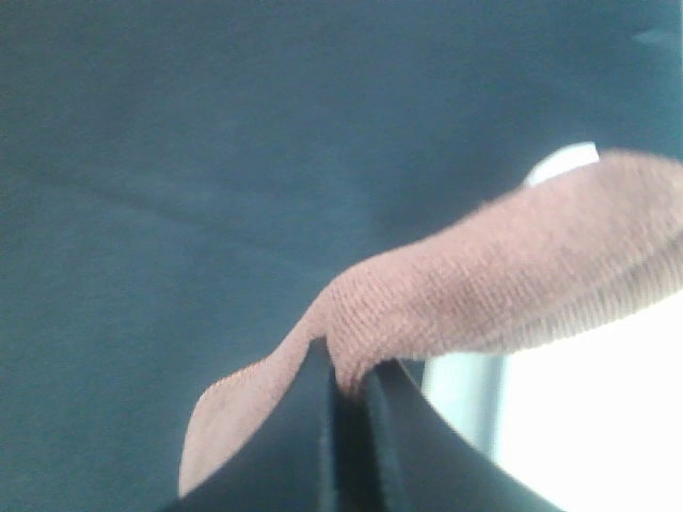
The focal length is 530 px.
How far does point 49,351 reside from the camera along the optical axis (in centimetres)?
46.5

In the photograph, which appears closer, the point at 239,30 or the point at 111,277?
the point at 111,277

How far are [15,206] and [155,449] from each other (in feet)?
0.86

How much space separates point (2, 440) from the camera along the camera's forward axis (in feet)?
1.42

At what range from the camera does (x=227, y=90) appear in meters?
0.59

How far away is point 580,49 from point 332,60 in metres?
0.31

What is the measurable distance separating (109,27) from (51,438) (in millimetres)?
425

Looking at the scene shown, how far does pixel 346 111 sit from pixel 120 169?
0.25m

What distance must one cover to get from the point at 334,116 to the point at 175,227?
8.31 inches

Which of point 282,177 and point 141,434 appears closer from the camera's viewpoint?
point 141,434

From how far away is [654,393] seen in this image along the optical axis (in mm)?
533

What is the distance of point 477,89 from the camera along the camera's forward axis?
63.0 centimetres

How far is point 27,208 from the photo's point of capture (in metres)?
0.51

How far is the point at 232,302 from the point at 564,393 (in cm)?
33.0

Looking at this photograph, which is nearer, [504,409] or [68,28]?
[504,409]

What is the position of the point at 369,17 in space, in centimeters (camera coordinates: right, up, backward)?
(3.4, 26.6, -64.8)

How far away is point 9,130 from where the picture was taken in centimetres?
53.5

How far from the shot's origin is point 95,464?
1.435 feet

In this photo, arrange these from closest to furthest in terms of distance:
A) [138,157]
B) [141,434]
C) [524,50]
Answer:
[141,434], [138,157], [524,50]

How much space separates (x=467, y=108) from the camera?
619 mm

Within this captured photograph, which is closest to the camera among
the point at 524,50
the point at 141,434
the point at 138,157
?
the point at 141,434

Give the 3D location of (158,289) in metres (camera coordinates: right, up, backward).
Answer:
(-0.171, -0.048, -0.500)

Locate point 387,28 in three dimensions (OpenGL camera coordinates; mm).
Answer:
(55, 252, -645)
